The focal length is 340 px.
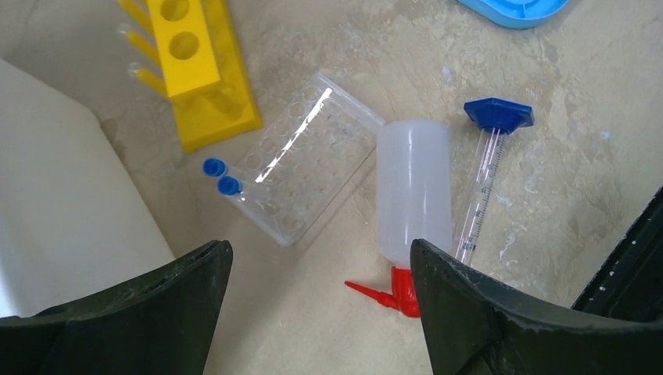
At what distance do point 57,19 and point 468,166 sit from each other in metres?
0.448

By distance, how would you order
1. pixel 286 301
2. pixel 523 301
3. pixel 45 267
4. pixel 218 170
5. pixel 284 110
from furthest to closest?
1. pixel 284 110
2. pixel 286 301
3. pixel 218 170
4. pixel 45 267
5. pixel 523 301

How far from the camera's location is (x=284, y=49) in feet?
1.084

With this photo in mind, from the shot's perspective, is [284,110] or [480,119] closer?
[480,119]

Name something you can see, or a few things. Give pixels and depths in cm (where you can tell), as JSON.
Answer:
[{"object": "clear plate", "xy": [301, 168]}, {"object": "bottle", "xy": [413, 187], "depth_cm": 25.1}, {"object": "tube", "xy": [483, 183], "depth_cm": 27.0}]

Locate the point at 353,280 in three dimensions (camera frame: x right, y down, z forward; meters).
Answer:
(0.016, 0.079, 0.295)

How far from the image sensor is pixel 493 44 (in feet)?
1.034

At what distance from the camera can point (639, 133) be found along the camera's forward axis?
0.965ft

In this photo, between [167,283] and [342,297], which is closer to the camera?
[167,283]

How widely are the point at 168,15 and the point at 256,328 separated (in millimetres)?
261

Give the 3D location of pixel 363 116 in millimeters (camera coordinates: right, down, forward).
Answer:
(25, -67, 300)

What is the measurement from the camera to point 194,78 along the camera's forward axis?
23.2cm

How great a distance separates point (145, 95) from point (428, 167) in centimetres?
28.4

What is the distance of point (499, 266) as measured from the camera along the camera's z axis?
28.7cm

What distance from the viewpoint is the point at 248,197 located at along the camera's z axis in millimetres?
309

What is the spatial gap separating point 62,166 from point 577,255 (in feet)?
1.329

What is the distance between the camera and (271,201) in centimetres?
30.9

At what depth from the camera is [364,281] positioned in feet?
0.964
